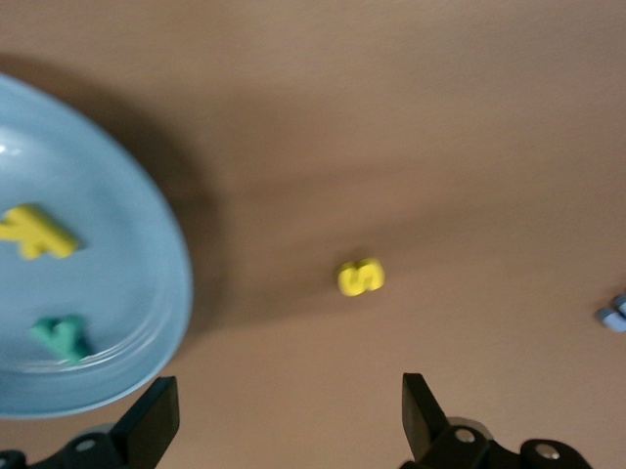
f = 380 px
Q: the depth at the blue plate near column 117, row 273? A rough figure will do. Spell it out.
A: eight inches
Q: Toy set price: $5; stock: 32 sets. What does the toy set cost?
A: $5
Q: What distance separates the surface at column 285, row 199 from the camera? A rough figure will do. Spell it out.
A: eight inches
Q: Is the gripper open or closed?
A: open
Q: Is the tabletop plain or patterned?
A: plain
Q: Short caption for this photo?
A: Robot gripper above small colourful toys
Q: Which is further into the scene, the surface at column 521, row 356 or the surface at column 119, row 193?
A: the surface at column 521, row 356
